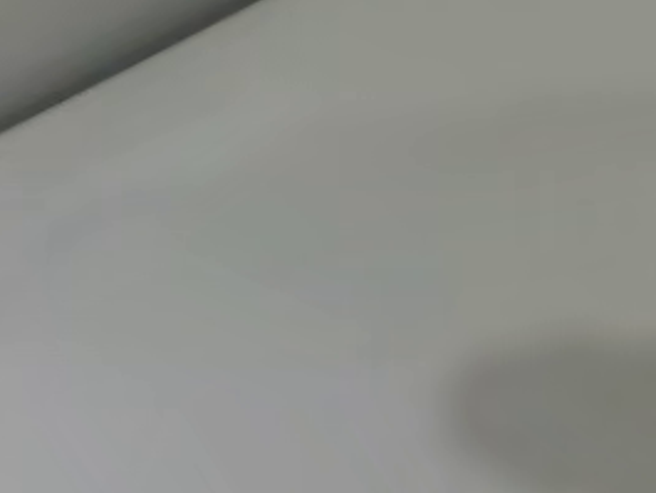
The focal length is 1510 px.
<question>What's the camera's distance to the surface at column 523, row 382?</question>
<answer>34.2 centimeters</answer>
<question>What's the z-distance of the surface at column 236, row 486 from the camera?</question>
<answer>35.5 centimeters</answer>
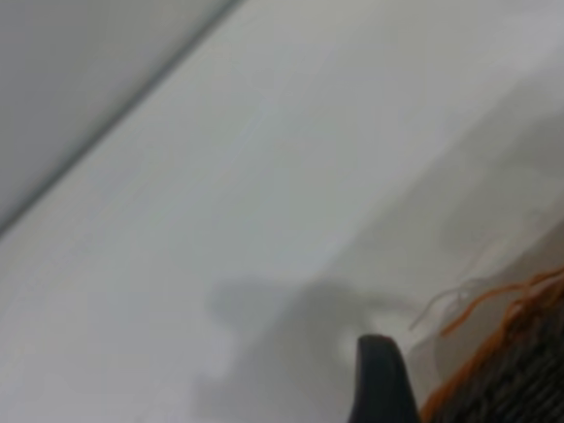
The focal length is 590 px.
<question>What's the camera's distance to the surface at column 416, row 66?</question>
<answer>44.3 centimeters</answer>
<question>What's the z-distance of the surface at column 353, row 291 from the camera?</question>
<answer>41.8 centimeters</answer>
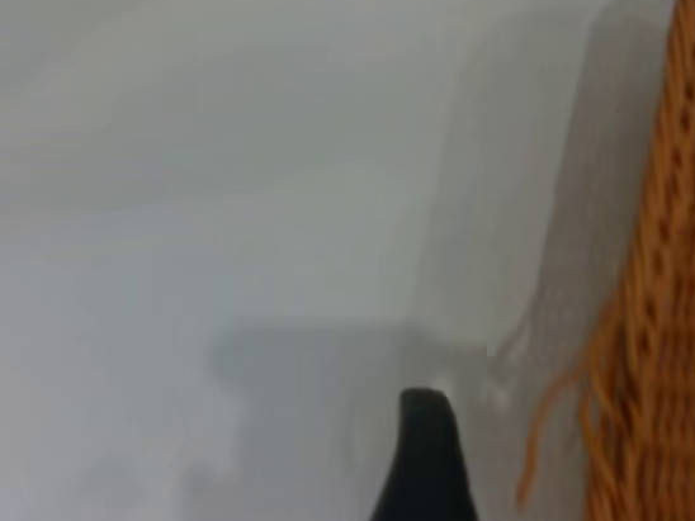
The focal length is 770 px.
<question>What's the camera's distance to the surface at column 496, row 330?</question>
<answer>34.9 centimeters</answer>
<question>What's the z-distance of the surface at column 426, row 66 from the camera?</question>
<answer>38.2 centimeters</answer>
